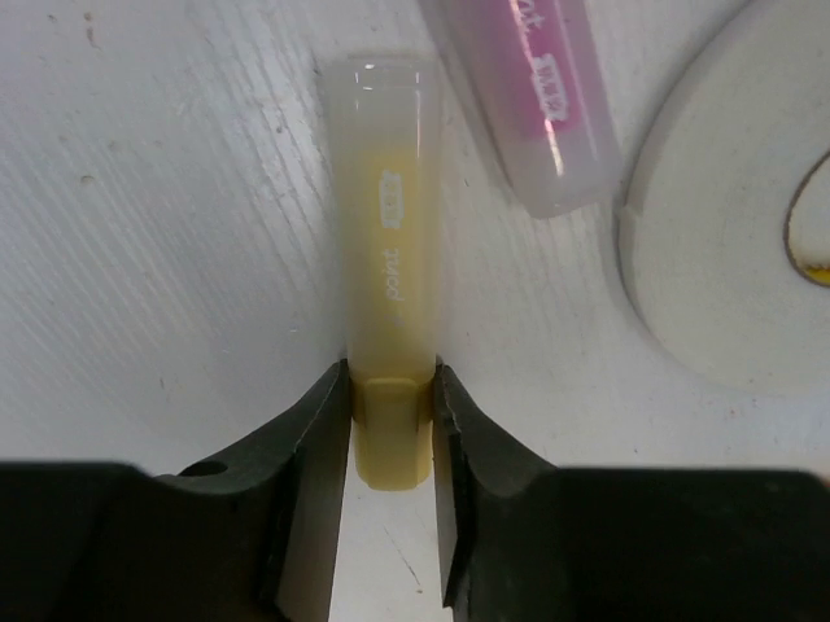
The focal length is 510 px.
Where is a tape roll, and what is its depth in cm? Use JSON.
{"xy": [724, 219], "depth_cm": 11.6}
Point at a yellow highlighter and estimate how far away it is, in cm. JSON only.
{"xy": [384, 100], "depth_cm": 10.5}
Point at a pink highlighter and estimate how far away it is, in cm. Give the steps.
Location: (528, 55)
Endpoints: (486, 112), (599, 74)
Size in pixels = √((599 - 486)² + (112 - 74)²) = 119 px
Actual size ≈ 2.4 cm
Depth = focal length · actual size / size in pixels = 510 · 2.4 / 119 = 10.3 cm
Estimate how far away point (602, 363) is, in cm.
14.6
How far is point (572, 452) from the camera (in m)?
0.16
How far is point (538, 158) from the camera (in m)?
0.11
